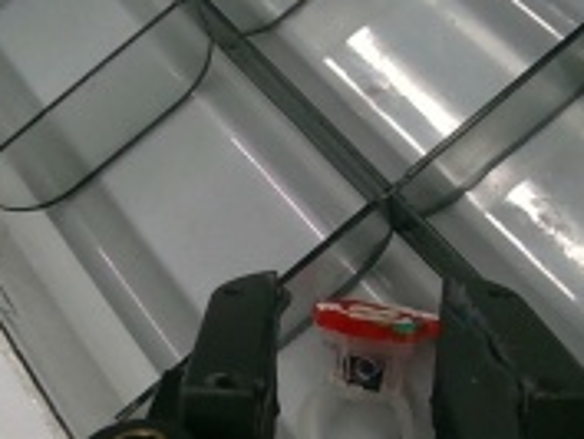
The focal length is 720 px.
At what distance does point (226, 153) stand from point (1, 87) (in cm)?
6.3

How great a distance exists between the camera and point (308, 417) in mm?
126

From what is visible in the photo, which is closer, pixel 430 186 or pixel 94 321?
pixel 430 186

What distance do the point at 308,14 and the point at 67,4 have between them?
6.2 centimetres

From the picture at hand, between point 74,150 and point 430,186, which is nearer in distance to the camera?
point 430,186

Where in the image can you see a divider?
(513, 80)

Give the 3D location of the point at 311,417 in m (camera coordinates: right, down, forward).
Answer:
(0.004, 0.036, 0.126)

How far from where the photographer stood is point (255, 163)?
0.153 m

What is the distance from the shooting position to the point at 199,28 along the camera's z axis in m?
0.155

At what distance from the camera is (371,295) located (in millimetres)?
137

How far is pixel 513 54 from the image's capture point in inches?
5.89

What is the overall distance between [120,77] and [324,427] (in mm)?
80

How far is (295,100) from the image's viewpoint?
0.478 feet

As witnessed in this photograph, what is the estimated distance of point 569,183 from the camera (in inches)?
5.43

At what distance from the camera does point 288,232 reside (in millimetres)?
146

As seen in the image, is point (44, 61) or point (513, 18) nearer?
point (513, 18)

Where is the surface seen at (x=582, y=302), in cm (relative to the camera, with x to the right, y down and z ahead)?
(5.3, 1.5, 13.0)

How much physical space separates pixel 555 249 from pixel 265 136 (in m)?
0.063
